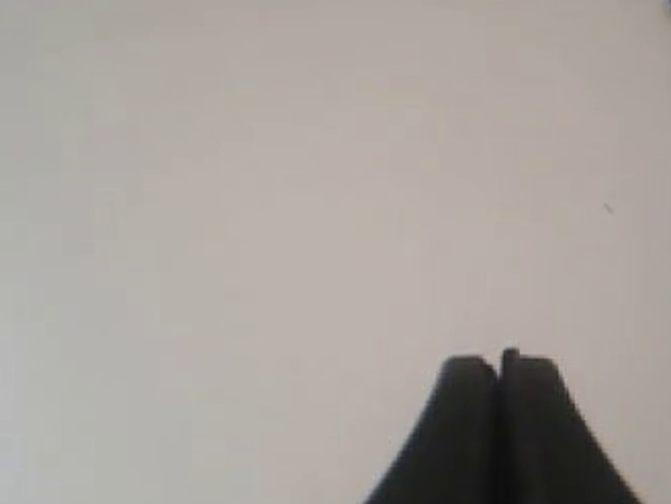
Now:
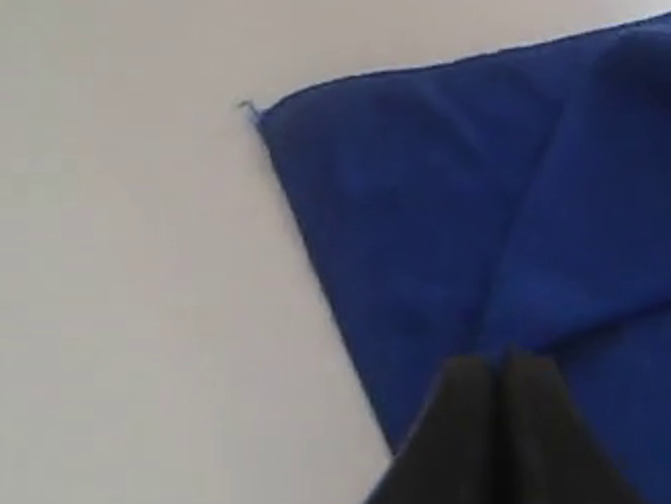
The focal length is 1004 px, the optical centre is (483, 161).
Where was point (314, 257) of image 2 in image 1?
out of view
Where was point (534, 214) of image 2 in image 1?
out of view
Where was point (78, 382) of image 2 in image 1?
[545, 126]
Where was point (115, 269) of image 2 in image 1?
[568, 69]
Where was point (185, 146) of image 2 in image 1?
[614, 3]
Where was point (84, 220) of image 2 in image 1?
[547, 41]
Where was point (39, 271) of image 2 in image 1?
[519, 66]
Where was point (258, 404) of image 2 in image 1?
[666, 150]
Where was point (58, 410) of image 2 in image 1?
[533, 139]
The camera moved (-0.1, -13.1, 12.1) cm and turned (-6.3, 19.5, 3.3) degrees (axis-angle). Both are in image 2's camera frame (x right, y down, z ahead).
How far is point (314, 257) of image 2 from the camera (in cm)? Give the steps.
Same point in image 1: out of view, so can't triangulate
Estimated depth ≈ 35.8 cm
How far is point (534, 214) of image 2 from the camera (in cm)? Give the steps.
Same point in image 1: out of view, so can't triangulate
Estimated depth ≈ 38.3 cm
